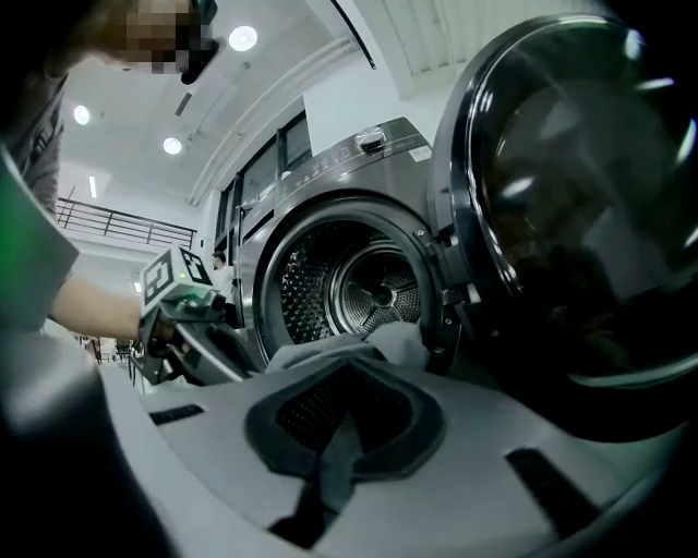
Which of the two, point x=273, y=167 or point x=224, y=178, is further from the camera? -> point x=224, y=178
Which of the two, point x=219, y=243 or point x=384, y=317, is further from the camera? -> point x=219, y=243
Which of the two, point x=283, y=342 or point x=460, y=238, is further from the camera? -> point x=283, y=342
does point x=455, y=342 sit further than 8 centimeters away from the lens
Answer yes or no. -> yes
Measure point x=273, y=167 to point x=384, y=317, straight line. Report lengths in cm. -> 356.1 centimeters
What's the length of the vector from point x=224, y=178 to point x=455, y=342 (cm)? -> 559.6 centimeters
